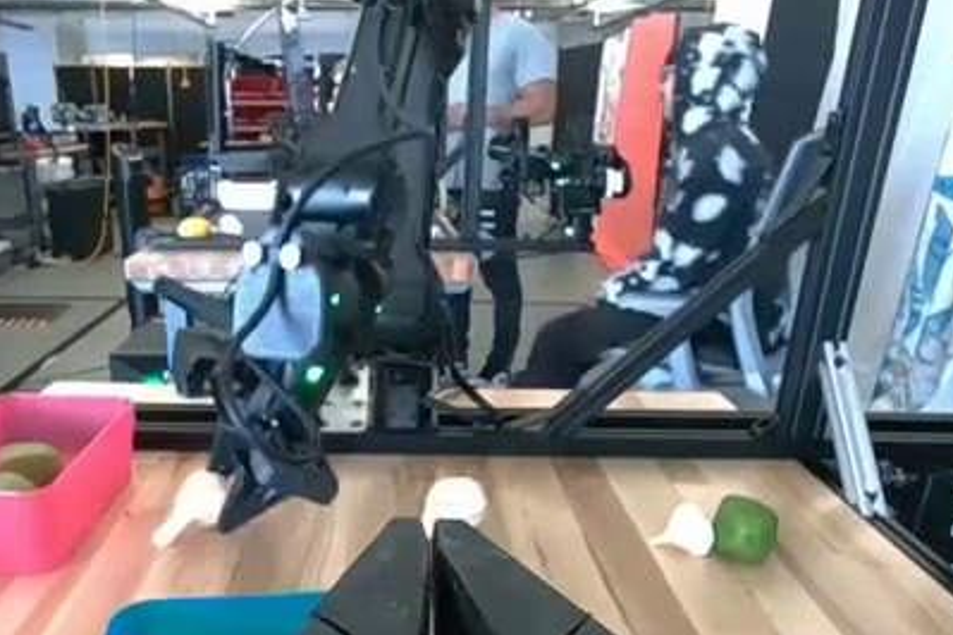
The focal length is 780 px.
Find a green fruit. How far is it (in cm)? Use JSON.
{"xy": [744, 516], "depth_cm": 53.2}
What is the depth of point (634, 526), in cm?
59.2
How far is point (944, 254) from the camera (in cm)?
273.2
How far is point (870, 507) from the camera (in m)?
0.605
